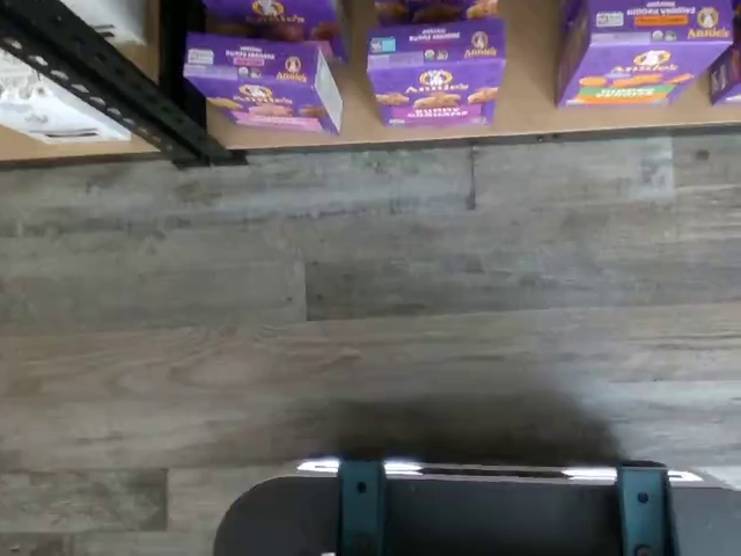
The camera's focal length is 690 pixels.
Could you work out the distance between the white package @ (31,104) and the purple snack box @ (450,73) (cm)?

~47.1 centimetres

